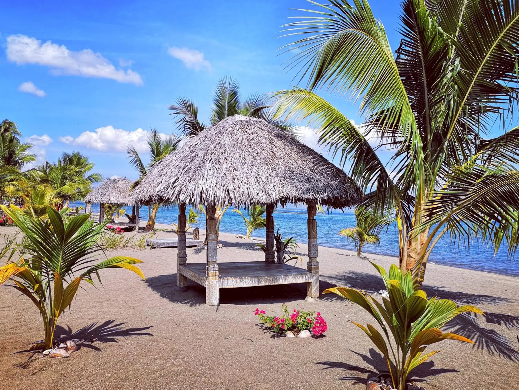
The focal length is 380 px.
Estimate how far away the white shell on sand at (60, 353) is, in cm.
404.3
